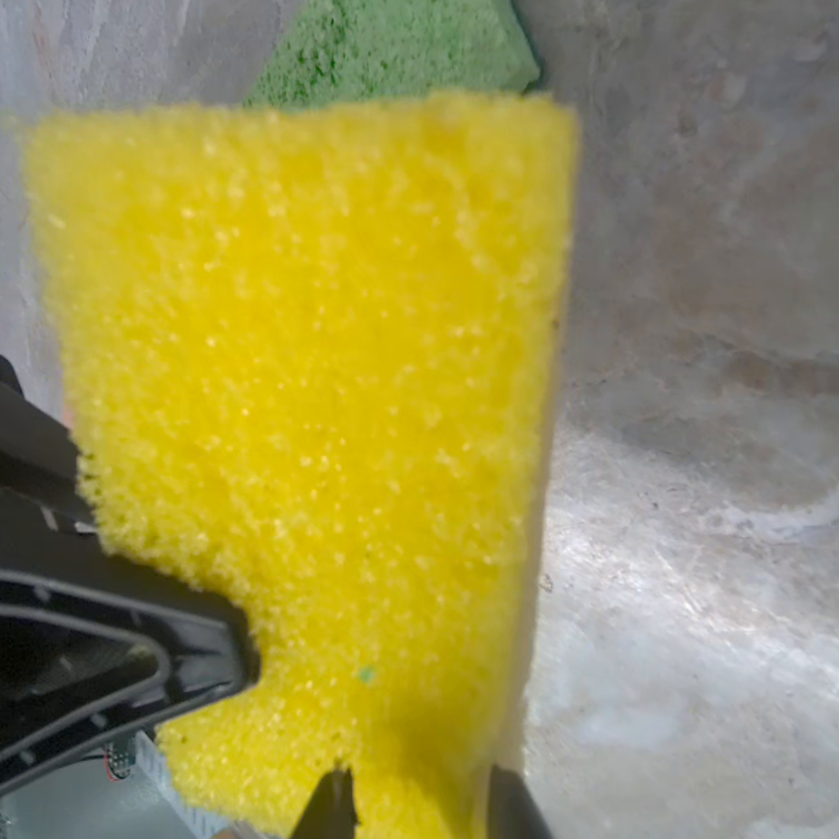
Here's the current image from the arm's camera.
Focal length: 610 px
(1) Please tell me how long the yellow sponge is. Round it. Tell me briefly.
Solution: I'd say 5 inches.
